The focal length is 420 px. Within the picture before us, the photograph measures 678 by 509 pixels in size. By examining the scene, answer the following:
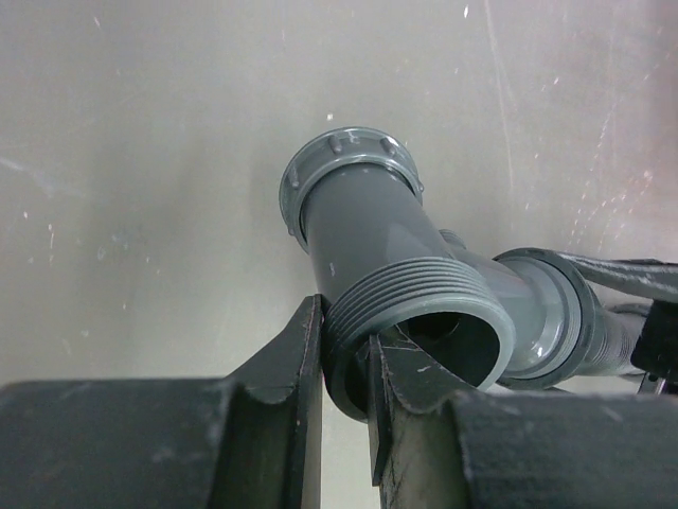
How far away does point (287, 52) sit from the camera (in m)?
0.27

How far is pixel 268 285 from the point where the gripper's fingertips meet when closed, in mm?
128

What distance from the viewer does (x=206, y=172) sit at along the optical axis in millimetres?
251

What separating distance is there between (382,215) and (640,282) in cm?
13.4

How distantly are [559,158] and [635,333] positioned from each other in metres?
0.20

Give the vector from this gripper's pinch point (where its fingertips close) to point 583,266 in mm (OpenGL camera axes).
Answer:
(113, 14, -46)

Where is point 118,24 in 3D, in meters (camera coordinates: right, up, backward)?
(-0.128, 0.130, -0.231)

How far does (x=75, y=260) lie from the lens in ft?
0.73

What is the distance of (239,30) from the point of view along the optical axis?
0.26 meters

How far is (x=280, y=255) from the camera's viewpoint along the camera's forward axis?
0.888ft

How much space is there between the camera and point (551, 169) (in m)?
0.38

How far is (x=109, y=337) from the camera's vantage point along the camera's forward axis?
0.750 feet

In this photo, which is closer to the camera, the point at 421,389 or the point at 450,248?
the point at 421,389

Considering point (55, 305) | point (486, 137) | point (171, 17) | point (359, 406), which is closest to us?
point (359, 406)

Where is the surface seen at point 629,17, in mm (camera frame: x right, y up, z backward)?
(301, 251, -432)

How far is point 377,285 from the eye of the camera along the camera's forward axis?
11.3 cm

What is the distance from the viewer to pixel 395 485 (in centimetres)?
6.6

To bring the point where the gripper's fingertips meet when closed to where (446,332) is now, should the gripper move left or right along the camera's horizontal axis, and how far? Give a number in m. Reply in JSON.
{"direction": "right", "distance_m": 0.035}

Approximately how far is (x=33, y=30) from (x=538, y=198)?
14.95 inches

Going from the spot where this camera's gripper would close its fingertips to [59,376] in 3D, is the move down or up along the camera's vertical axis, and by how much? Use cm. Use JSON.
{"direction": "down", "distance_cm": 4.6}

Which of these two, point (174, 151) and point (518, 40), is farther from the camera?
point (518, 40)

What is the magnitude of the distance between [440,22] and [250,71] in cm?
16.5

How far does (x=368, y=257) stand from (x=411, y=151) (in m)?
0.21

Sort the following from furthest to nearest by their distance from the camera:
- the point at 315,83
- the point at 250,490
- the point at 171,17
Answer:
the point at 315,83
the point at 171,17
the point at 250,490

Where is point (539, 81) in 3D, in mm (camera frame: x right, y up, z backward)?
(178, 159, -375)

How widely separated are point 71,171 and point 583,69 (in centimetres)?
44.3

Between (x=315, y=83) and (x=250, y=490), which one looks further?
(x=315, y=83)
